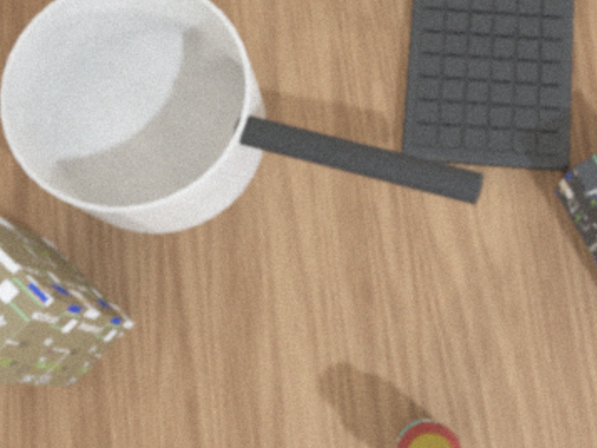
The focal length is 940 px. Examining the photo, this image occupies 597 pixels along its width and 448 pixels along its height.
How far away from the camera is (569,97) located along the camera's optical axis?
2.320 feet

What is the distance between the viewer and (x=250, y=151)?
693 mm

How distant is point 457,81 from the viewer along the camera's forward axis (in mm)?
716

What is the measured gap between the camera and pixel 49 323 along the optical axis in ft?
1.919

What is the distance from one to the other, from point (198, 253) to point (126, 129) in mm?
114

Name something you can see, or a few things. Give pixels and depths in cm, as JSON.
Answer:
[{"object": "pot", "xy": [163, 111], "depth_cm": 75.0}]

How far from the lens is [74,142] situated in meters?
0.752

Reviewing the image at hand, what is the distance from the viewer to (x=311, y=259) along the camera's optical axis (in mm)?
719

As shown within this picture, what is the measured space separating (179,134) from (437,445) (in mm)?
316

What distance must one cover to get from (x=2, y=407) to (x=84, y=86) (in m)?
0.249

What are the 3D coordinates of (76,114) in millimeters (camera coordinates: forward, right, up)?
(756, -171, 86)

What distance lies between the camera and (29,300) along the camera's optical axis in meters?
0.560

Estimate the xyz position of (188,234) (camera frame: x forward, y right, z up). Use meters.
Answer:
(0.733, -0.083, -0.008)

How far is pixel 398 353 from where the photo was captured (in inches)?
27.54
